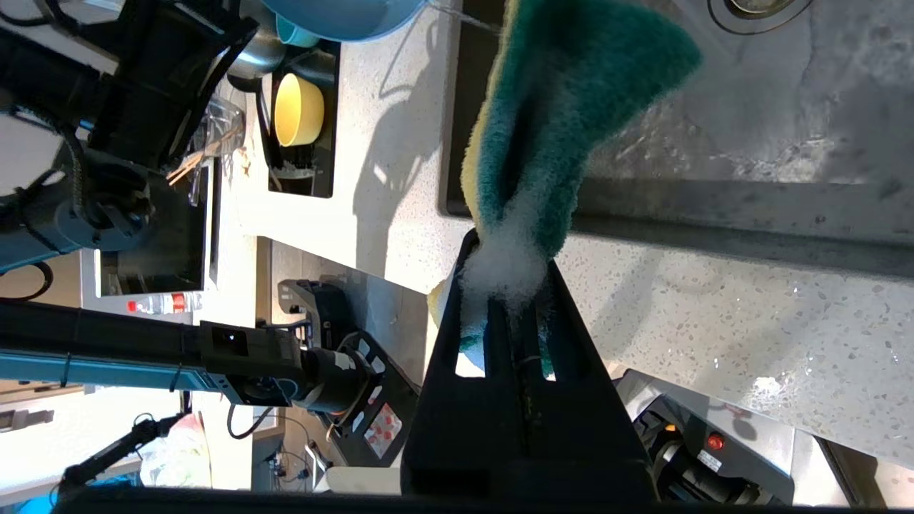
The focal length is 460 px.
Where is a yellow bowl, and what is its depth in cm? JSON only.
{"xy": [296, 118], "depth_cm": 78.6}
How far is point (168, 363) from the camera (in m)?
0.497
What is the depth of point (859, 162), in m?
0.421
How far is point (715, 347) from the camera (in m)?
0.330
